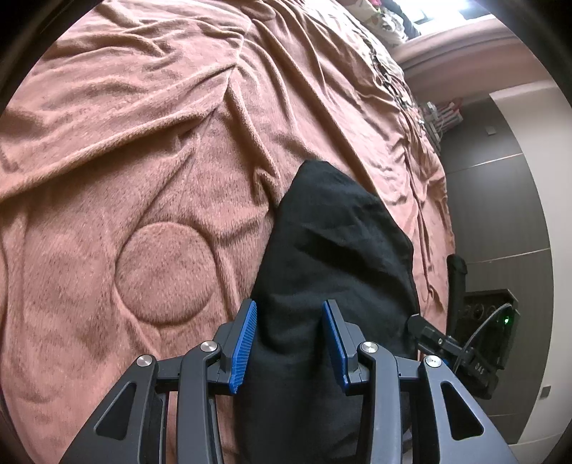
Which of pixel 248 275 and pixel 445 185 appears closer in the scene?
pixel 248 275

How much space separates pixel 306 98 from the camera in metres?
0.197

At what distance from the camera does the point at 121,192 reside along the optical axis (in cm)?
8.3

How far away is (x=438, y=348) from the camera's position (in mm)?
162

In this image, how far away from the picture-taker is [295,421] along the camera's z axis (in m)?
0.098

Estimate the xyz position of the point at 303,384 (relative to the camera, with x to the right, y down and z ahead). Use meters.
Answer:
(0.009, 0.079, 0.108)

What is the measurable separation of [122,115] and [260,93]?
0.122 metres

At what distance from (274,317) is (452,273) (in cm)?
59.9

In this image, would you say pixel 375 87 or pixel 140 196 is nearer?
pixel 140 196

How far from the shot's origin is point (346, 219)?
15.2 cm

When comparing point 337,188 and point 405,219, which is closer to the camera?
point 337,188

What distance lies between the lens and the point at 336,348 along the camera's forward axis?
0.262ft

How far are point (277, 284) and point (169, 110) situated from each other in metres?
0.131

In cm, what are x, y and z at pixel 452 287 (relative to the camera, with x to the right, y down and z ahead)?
(46.1, 11.3, 47.7)

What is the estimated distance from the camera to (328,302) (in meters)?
0.113

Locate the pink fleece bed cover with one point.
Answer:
(143, 178)

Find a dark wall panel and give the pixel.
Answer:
(500, 214)

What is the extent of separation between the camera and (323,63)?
0.237 m

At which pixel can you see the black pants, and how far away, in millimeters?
(332, 257), 142 millimeters

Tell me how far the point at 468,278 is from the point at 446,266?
99.2 cm
